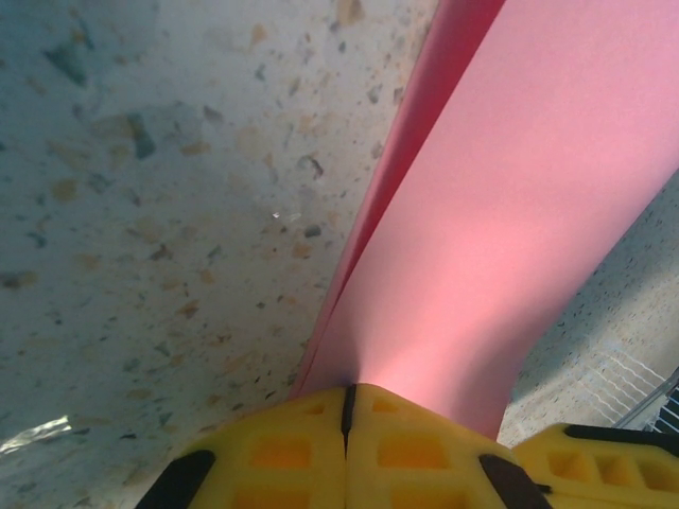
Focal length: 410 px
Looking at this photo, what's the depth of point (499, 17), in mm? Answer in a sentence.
The distance between the lens and point (499, 17) is 60 mm.
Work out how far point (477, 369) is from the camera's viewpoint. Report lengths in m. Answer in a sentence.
Relative to the camera, point (477, 369) sits at a depth of 0.122 m.
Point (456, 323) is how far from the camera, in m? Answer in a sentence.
The range from the camera to point (456, 323) is 0.100 m.
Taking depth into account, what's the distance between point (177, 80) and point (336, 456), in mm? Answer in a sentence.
The straight-line distance between point (177, 80) and point (336, 456) is 55 mm.
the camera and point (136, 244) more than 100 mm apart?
nope
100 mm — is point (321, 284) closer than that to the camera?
yep
